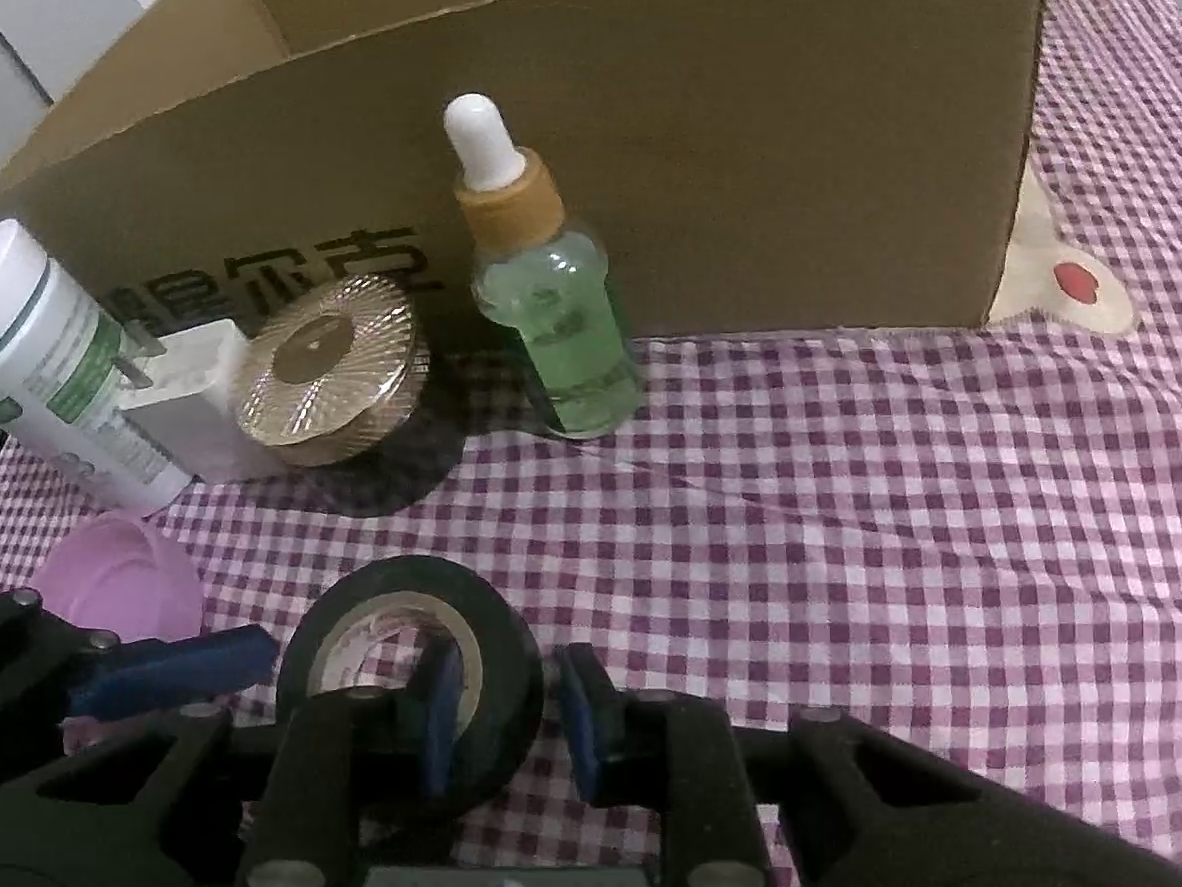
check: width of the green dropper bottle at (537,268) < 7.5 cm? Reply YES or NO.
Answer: YES
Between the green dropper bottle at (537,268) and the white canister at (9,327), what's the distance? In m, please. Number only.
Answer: 0.162
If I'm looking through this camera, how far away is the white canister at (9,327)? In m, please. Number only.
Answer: 0.188
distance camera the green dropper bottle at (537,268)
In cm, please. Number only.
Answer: 17.3
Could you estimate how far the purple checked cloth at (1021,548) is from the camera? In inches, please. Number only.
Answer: 6.2
